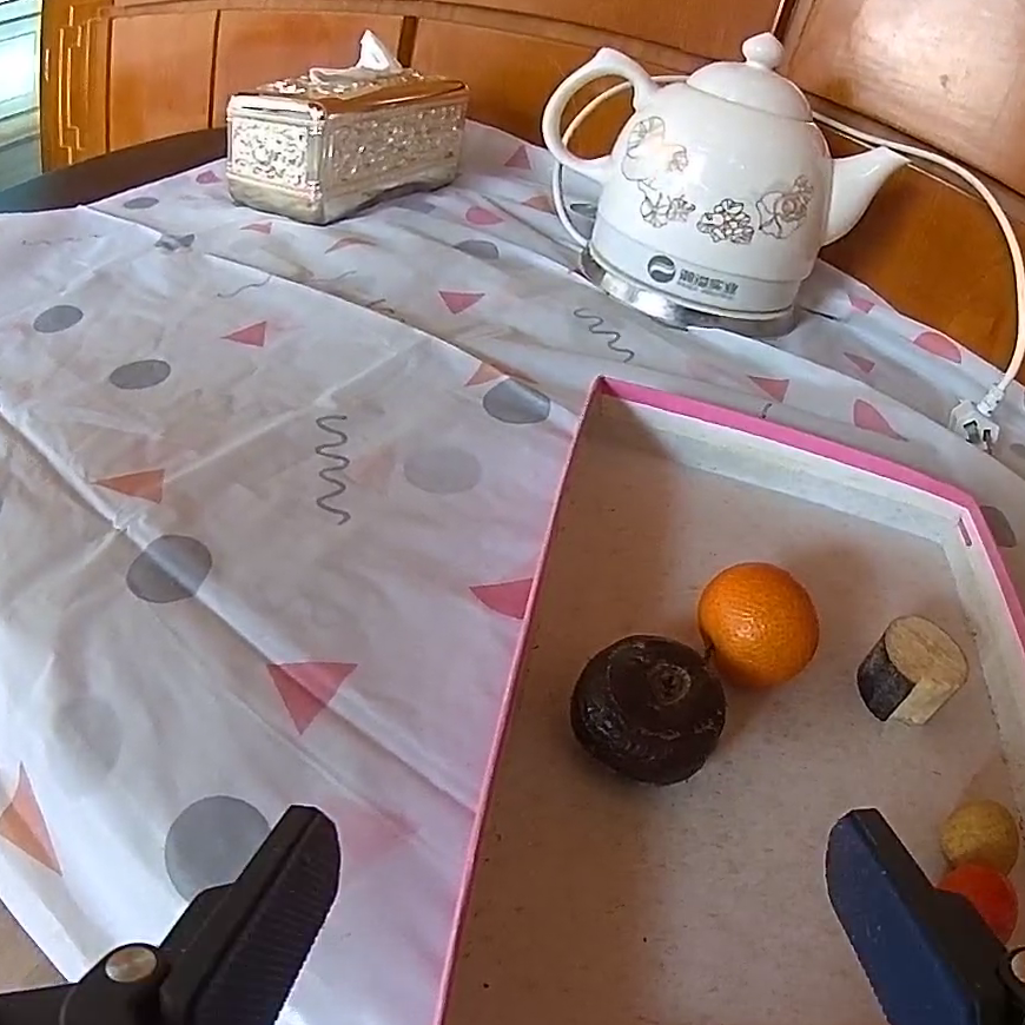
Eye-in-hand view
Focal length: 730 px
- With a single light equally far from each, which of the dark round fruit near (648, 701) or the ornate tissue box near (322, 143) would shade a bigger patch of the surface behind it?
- The ornate tissue box
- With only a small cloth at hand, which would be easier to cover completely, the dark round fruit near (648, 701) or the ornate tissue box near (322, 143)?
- The dark round fruit
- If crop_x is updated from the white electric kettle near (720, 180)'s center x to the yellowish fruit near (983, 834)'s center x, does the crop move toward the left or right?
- Right
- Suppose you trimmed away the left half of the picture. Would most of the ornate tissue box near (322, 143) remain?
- No
